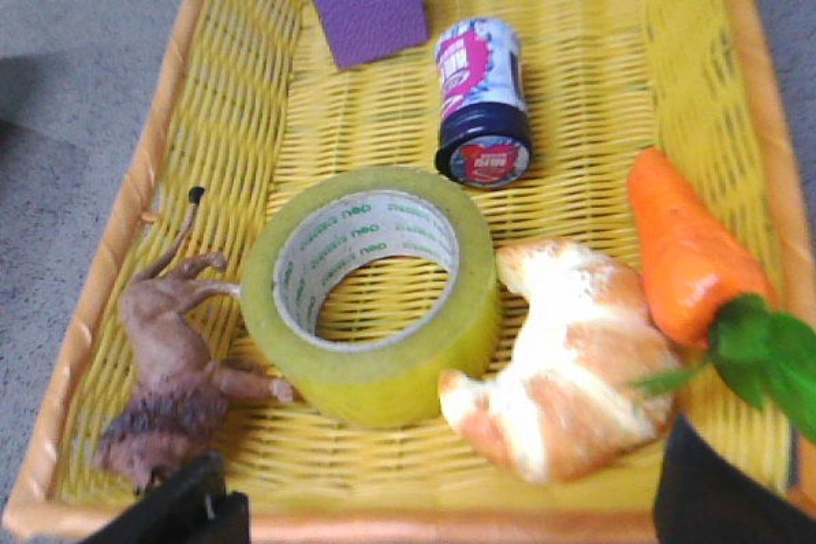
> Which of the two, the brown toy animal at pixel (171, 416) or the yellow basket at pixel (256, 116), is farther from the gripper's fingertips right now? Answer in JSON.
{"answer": "yellow basket"}
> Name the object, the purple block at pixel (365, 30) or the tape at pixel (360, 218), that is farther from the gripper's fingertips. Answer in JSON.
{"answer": "purple block"}
